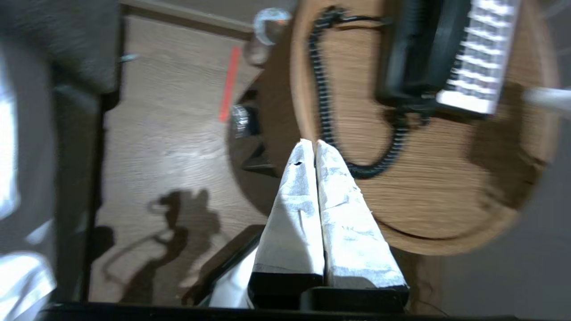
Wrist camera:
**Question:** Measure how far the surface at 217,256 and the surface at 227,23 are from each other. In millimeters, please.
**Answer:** about 688 millimeters

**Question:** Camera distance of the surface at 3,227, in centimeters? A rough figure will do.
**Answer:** about 32 centimeters

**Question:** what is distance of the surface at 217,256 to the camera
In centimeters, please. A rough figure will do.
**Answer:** about 87 centimeters

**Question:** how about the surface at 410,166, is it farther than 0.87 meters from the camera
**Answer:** no

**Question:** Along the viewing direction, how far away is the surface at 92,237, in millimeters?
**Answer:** about 761 millimeters

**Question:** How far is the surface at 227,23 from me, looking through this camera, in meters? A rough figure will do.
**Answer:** about 0.83 meters

